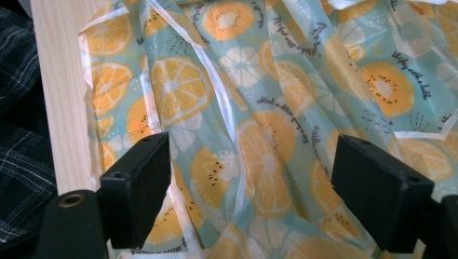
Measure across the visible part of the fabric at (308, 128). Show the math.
Real span ≈ 26.4 cm
Opposite edges: (89, 128), (450, 128)
Span in pixels = 450 − 89 = 361 px
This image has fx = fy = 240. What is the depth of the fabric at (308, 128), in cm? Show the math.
Distance = focal length × real span ÷ span in pixels = 240 × 26.4 ÷ 361 = 17.6 cm
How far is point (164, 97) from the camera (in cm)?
14.0
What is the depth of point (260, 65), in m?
0.19
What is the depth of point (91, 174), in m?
0.17
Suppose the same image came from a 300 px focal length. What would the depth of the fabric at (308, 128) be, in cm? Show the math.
Distance = focal length × real span ÷ span in pixels = 300 × 26.4 ÷ 361 = 21.9 cm
